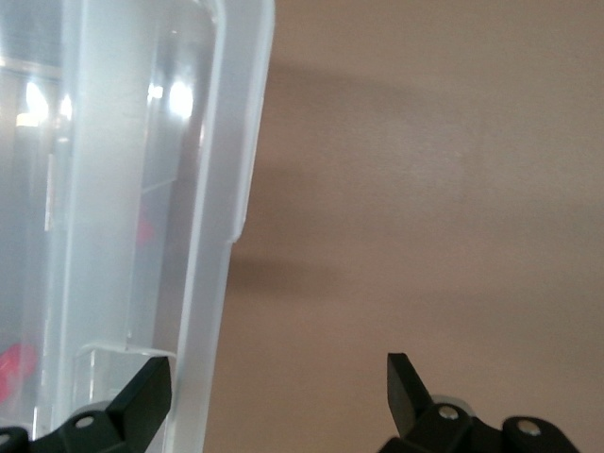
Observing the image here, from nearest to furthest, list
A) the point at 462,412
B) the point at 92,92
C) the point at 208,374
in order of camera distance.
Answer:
the point at 462,412
the point at 208,374
the point at 92,92

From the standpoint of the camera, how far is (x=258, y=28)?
0.16 metres

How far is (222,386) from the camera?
339mm

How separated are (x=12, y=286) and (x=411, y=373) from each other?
31.6cm

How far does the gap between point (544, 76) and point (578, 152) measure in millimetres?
68

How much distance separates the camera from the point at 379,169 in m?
0.30

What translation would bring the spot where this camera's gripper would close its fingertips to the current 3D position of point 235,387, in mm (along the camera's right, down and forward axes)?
(-53, 89, 175)

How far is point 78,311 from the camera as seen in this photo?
24.4 cm

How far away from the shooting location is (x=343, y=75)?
28.9 cm

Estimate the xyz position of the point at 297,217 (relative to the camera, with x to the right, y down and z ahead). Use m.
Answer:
(-0.006, -0.009, 0.310)

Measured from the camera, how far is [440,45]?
28.4 cm

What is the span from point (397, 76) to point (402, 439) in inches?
10.56

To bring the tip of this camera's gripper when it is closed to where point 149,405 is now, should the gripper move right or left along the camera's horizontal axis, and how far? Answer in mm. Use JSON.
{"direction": "left", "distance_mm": 44}

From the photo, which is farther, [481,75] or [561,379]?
[561,379]

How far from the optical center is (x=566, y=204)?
304 millimetres

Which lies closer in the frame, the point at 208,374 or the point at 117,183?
the point at 208,374

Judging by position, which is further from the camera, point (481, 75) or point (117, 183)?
point (481, 75)

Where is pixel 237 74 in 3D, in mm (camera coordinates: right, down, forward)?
(-30, -68, 161)

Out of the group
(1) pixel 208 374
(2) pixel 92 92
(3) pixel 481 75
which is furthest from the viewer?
(3) pixel 481 75

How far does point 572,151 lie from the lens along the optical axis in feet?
0.97

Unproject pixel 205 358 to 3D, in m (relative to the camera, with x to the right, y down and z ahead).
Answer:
(-0.049, 0.065, 0.181)

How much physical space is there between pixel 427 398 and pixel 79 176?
0.24 meters

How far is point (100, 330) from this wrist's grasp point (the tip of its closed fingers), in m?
0.15

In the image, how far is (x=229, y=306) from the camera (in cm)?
32.6

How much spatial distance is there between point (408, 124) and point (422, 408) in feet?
0.77

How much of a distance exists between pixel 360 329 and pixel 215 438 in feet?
0.58

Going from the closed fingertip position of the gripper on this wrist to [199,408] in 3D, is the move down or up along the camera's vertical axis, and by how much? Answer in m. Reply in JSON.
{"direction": "down", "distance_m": 0.025}
